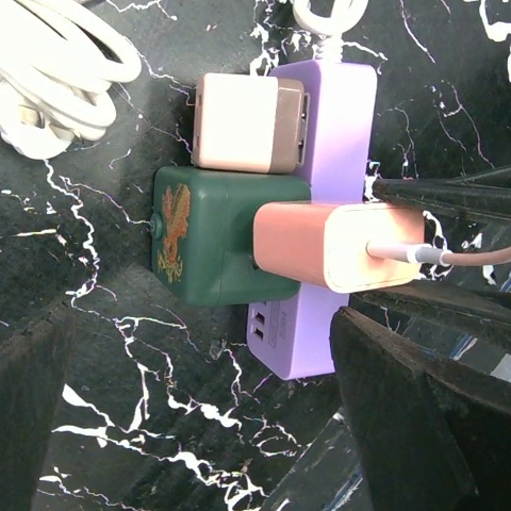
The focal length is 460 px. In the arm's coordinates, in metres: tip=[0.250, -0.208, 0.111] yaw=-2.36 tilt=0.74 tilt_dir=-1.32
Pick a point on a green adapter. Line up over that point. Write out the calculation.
Green adapter: at (207, 250)
Spot straight below the gripper: (123, 250)
Gap right in the image ≈ 0.019 m
Gap up in the image ≈ 0.011 m
Image right, in the arm's axes = (cos(yaw), sin(yaw)) = (cos(-2.36), sin(-2.36)) = (-0.710, -0.704)
Image up, in the arm's axes = (-sin(yaw), cos(yaw)) = (0.704, -0.710)
Move = gap right × image right + gap up × image up = 0.019 × (-0.710, -0.704) + 0.011 × (0.704, -0.710) = (-0.006, -0.021) m
Goal = tip + move = (0.250, -0.208) + (-0.006, -0.021) = (0.244, -0.229) m
Distance to move = √((-0.006)² + (-0.021)²) = 0.022 m
Already lined up (within 0.02 m)? 0.022 ≥ 0.02, so no
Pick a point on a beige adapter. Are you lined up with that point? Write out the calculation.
Beige adapter: at (244, 121)
Spot straight below the gripper: (123, 250)
Gap right in the image ≈ 0.044 m
Gap up in the image ≈ 0.062 m
Image right, in the arm's axes = (cos(yaw), sin(yaw)) = (cos(-2.36), sin(-2.36)) = (-0.710, -0.704)
Image up, in the arm's axes = (-sin(yaw), cos(yaw)) = (0.704, -0.710)
Move = gap right × image right + gap up × image up = 0.044 × (-0.710, -0.704) + 0.062 × (0.704, -0.710) = (0.012, -0.075) m
Goal = tip + move = (0.250, -0.208) + (0.012, -0.075) = (0.262, -0.283) m
Distance to move = √(0.012² + (-0.075)²) = 0.076 m
Lined up (within 0.02 m)? 0.076 ≥ 0.02, so no
